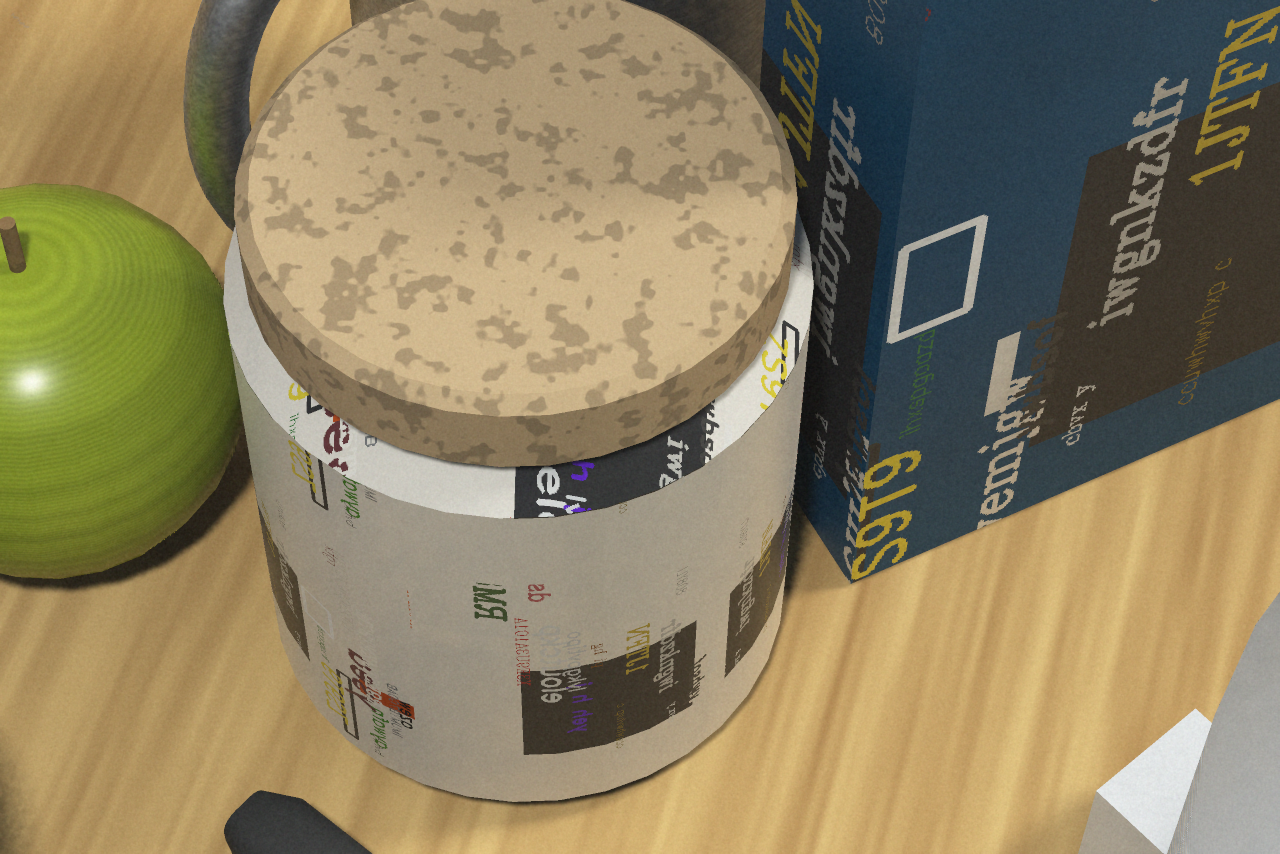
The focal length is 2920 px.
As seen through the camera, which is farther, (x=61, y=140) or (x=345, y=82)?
(x=61, y=140)

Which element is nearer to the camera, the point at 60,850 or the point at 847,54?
the point at 847,54

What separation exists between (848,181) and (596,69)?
0.128ft

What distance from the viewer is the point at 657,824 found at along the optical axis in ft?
1.458

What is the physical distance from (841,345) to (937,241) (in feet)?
0.111

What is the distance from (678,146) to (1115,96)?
61 millimetres

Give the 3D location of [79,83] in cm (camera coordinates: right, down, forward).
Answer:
(-10.2, -6.2, 53.1)

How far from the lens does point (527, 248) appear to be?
0.378 m

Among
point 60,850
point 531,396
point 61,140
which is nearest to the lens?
point 531,396

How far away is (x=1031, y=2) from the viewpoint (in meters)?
0.371

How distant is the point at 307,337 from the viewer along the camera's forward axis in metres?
0.370

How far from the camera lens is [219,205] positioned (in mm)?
451

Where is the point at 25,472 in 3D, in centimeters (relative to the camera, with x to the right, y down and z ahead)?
(-9.0, 0.7, 42.9)

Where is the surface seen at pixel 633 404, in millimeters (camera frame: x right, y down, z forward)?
(-1, -3, 368)

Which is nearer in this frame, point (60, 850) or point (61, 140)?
point (60, 850)

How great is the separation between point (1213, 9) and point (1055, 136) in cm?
2.7

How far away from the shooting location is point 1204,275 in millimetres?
447

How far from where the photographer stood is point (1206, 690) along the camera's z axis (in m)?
0.459

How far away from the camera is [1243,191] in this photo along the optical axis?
433 millimetres

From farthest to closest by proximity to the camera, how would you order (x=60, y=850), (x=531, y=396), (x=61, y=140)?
(x=61, y=140) → (x=60, y=850) → (x=531, y=396)

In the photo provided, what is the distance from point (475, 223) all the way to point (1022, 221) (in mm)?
81

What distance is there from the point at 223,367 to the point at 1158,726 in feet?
0.509

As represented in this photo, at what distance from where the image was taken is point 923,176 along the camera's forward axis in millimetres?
389
